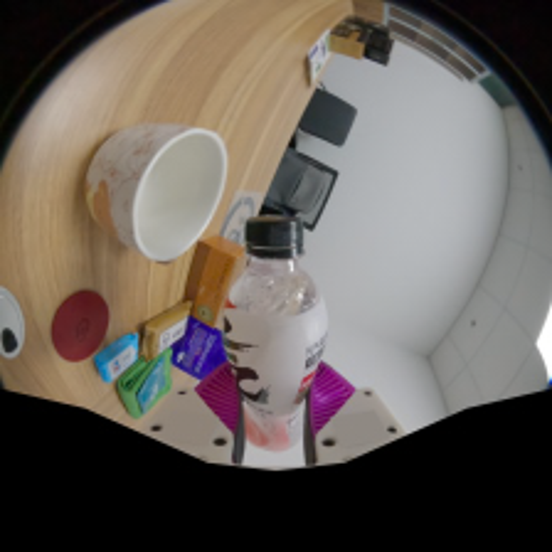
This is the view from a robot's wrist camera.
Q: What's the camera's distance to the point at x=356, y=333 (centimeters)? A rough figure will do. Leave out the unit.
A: 171
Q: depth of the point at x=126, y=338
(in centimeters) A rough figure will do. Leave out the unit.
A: 23
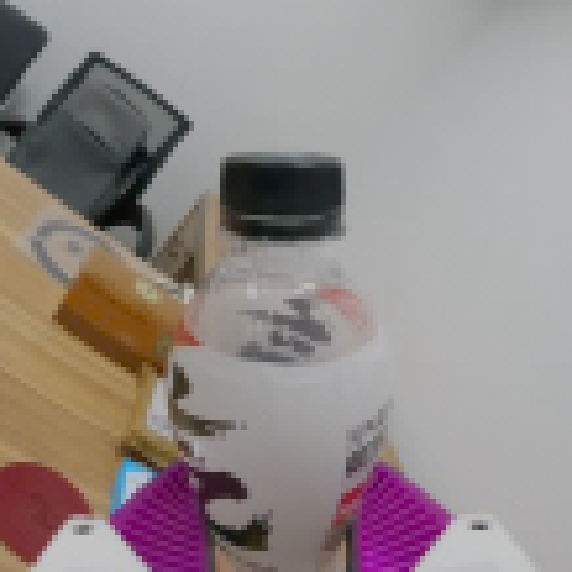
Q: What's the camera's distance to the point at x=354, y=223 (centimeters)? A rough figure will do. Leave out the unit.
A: 157
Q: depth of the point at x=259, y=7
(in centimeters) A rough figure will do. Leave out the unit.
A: 149
